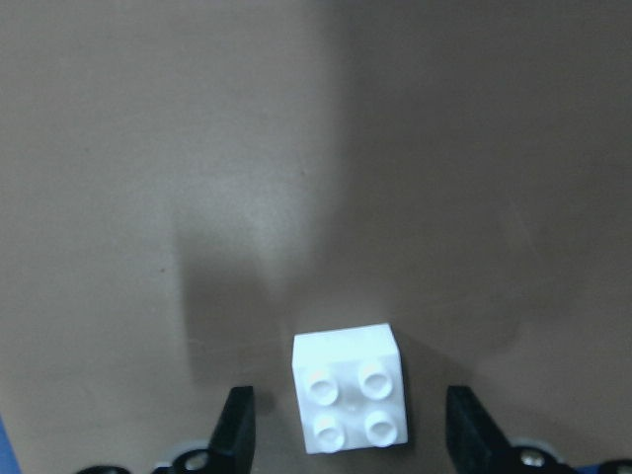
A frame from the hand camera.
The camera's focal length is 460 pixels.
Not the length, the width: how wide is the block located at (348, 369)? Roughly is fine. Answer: Roughly 0.03 metres.
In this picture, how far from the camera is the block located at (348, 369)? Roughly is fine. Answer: Roughly 0.14 metres.
